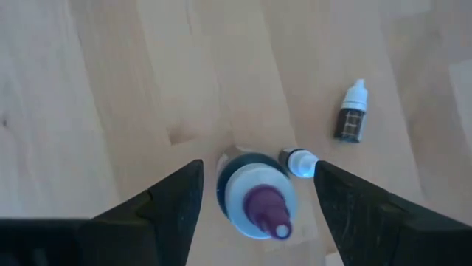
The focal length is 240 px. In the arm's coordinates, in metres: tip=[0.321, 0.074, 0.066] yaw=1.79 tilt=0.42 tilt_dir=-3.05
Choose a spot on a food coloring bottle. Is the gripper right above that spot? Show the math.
Food coloring bottle: at (254, 196)
Spot straight below the gripper: (258, 172)
Offset right in the image ≈ -0.004 m
Offset up in the image ≈ -0.007 m
Image right, in the arm's axes = (cos(yaw), sin(yaw)) = (cos(1.79), sin(1.79)) = (-0.217, 0.976)
Image up, in the arm's axes = (-sin(yaw), cos(yaw)) = (-0.976, -0.217)
Move = offset right × image right + offset up × image up = -0.004 × (-0.217, 0.976) + (-0.007) × (-0.976, -0.217) = (0.008, -0.002) m
New position = tip + move = (0.321, 0.074) + (0.008, -0.002) = (0.329, 0.072) m
Distance to move = √(0.008² + (-0.002)²) = 0.008 m
Lined up (within 0.02 m)? 0.008 < 0.02, so yes
